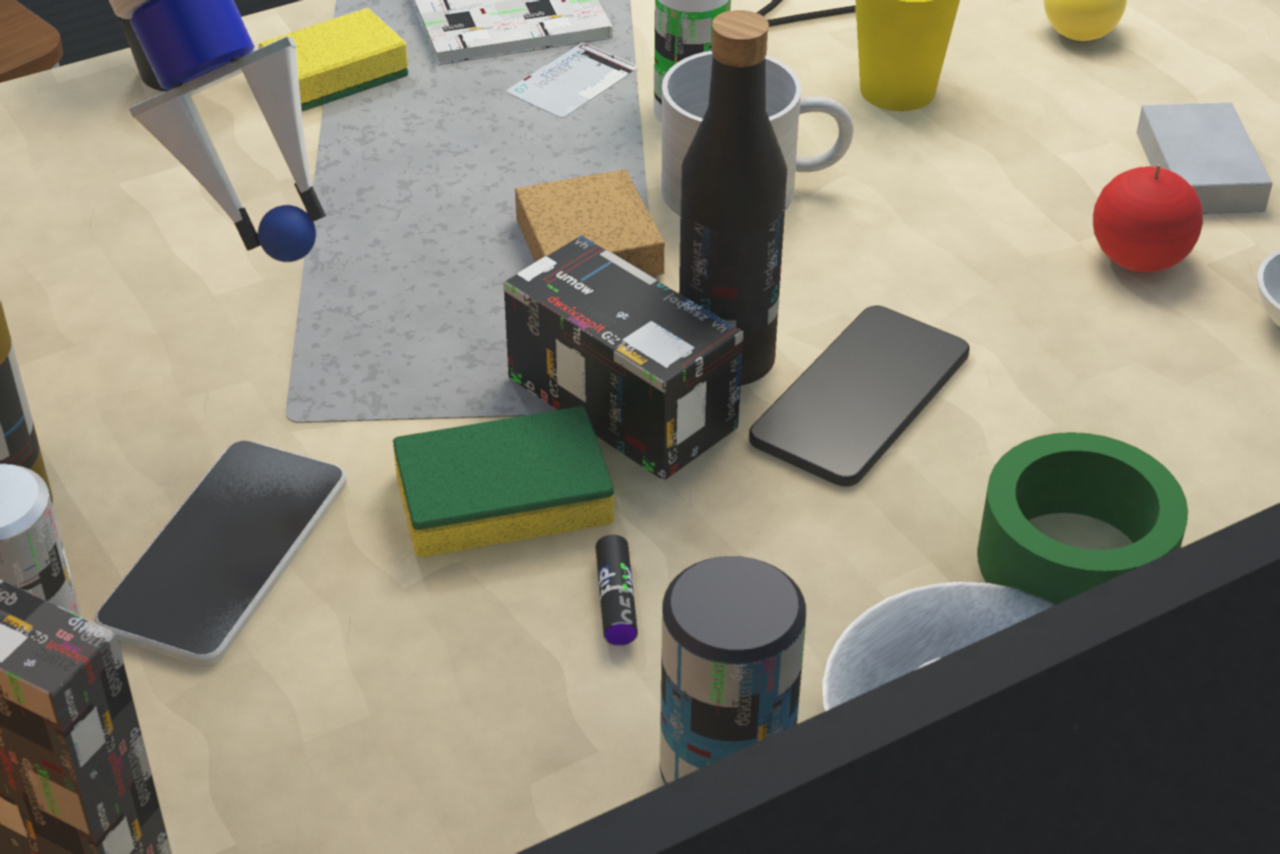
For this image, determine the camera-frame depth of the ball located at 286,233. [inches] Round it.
44
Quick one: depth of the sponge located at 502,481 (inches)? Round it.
44
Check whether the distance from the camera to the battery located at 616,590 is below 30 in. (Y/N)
N
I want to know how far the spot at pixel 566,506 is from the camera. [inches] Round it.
44
